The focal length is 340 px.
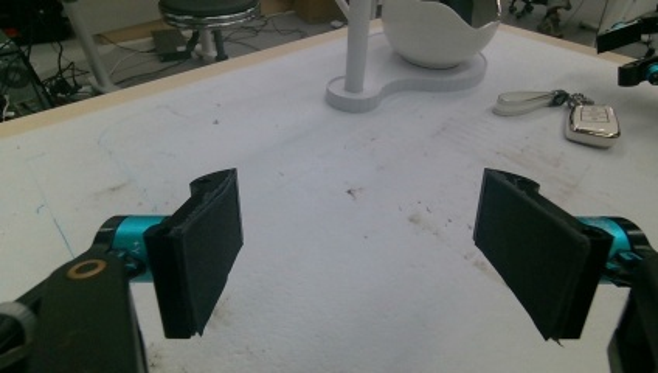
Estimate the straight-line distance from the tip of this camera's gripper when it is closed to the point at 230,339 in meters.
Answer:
0.11

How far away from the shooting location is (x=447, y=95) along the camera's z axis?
38.6 centimetres

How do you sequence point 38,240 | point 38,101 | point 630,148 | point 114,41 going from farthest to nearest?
point 114,41
point 38,101
point 630,148
point 38,240

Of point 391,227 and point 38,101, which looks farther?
point 38,101

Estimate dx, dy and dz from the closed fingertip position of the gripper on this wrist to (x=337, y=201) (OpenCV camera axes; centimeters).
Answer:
(-0.3, 0.3, 13.8)

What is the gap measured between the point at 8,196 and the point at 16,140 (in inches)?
3.19

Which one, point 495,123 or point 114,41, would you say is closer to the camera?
point 495,123

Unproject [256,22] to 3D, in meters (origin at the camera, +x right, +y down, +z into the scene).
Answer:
(-0.528, -1.196, 2.446)

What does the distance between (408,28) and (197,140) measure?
0.828ft

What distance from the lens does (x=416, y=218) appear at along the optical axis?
24.2 cm

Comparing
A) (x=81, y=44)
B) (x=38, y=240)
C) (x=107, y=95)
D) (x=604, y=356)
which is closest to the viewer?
(x=604, y=356)

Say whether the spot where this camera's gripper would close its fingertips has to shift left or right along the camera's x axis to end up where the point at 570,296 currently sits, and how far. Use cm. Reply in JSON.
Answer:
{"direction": "right", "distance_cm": 4.1}

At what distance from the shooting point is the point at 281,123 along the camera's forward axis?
32.8 centimetres

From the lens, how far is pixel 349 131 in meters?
0.32

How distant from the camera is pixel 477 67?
420mm

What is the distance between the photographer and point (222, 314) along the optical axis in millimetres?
183

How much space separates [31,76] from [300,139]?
4.946 ft

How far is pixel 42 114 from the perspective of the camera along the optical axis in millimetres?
327

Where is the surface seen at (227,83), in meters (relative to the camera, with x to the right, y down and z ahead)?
(-0.117, -0.119, 0.388)

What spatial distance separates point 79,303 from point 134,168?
24.8 cm

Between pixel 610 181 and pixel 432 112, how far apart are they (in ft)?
0.54

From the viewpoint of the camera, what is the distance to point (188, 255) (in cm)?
7.0

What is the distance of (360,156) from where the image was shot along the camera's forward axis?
0.962 ft

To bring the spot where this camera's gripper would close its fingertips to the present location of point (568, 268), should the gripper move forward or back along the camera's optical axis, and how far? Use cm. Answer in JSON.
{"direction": "back", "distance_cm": 4.4}

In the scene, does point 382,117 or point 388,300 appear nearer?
point 388,300

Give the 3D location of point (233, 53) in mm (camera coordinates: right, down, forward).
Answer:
(-568, -789, 1993)

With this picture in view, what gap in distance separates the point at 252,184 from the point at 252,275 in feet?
0.27
